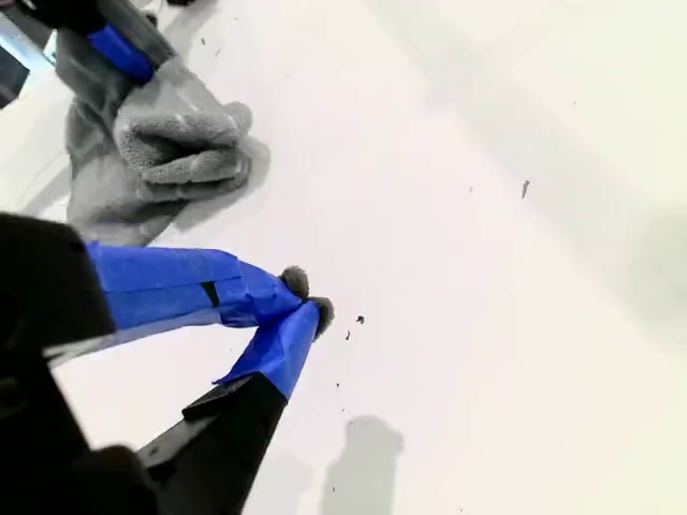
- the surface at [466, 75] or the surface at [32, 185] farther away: The surface at [32, 185]
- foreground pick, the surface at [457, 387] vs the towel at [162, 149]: The surface at [457, 387]
